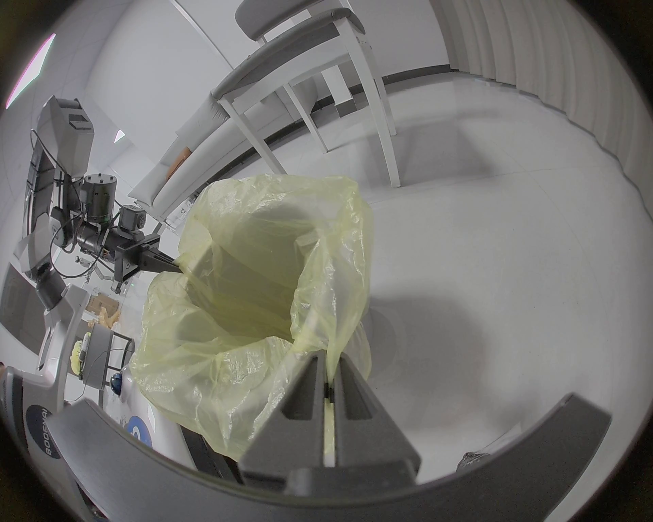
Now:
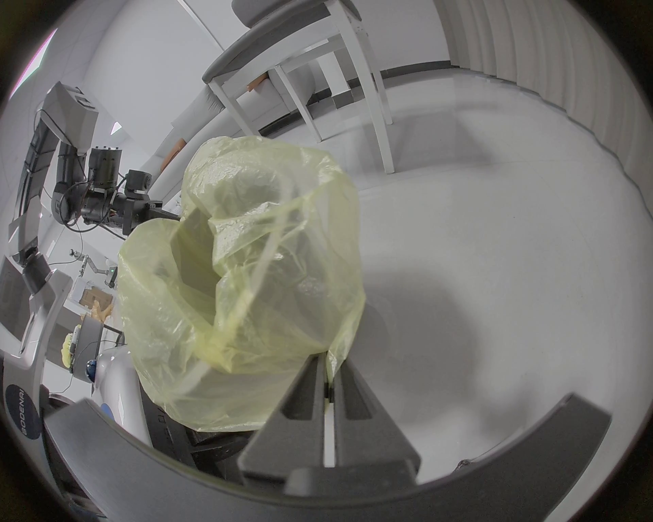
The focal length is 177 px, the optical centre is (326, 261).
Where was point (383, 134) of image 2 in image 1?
[389, 151]
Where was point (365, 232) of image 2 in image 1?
[374, 247]
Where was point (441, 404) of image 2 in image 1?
[446, 403]
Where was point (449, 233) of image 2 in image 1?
[452, 247]
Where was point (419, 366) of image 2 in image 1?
[426, 370]
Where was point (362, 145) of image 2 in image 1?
[368, 157]
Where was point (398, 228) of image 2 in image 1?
[405, 243]
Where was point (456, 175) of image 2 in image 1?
[459, 189]
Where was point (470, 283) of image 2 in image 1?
[472, 294]
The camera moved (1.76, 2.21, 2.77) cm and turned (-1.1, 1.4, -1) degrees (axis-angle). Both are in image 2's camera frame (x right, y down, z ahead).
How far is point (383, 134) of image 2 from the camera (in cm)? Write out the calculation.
Match in image 1: (389, 151)
Lens distortion: too large to triangulate
Depth by eye ≈ 34.2 cm
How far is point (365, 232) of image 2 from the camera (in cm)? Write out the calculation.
Match in image 1: (374, 247)
Lens distortion: small
With the camera's turn undone = (374, 247) rotated by (1.1, -1.4, 1) degrees = (370, 244)
Parallax in y = 244 − 232 = 12 px
Pixels from centre = 244 − 261 = -17 px
Depth = (focal length × move down − pixels from centre × move ahead) ÷ parallax = (177 × 2.21 − (-17) × 2.77) ÷ 12 = (391.17 − (-47.09)) ÷ 12 = 438.26 ÷ 12 = 36.5 cm
